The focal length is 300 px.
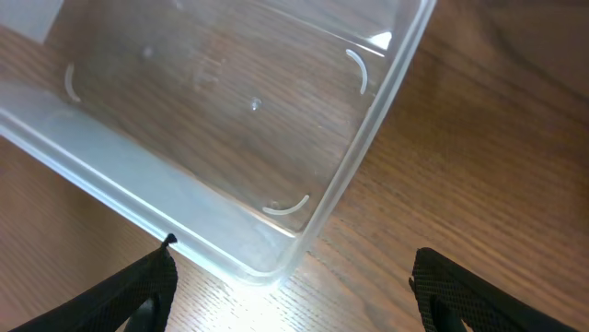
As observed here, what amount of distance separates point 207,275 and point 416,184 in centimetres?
18.4

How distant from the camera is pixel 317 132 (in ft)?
0.80

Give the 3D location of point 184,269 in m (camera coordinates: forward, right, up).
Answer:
(0.256, -0.092, -0.090)

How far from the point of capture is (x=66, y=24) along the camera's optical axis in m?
0.30

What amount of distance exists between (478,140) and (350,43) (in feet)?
0.40

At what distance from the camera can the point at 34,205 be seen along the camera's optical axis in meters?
0.29

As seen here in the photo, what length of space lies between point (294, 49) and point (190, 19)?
10.6 centimetres

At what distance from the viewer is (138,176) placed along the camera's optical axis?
0.27 m

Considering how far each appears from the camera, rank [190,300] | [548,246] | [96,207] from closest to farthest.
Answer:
[548,246] < [190,300] < [96,207]

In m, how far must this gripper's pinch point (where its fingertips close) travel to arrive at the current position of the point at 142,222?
0.10

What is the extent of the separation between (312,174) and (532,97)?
6.64 inches

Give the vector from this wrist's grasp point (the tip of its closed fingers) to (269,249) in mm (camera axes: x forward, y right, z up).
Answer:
(147, -18, -34)

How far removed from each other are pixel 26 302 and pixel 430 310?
1.216ft

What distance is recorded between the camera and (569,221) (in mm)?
202

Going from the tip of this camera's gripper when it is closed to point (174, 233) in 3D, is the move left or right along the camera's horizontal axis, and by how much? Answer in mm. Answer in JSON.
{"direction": "left", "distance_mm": 63}

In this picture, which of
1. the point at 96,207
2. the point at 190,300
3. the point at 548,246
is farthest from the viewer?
the point at 96,207

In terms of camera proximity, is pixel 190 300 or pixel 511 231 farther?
pixel 190 300

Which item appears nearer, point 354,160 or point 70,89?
point 354,160

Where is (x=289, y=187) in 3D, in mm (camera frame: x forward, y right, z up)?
(243, -2, -19)

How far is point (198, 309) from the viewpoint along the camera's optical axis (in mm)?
250

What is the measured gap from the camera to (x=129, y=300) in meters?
0.07

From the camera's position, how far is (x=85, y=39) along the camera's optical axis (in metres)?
0.30

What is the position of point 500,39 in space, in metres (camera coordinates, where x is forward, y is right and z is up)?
(0.220, 0.155, 0.093)

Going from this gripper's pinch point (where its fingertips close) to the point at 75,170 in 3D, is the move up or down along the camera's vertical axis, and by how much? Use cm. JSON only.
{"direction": "up", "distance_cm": 3.2}

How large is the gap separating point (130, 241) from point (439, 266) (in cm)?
26.8

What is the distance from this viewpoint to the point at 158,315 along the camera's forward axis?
3.32 inches

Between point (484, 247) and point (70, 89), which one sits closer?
point (484, 247)
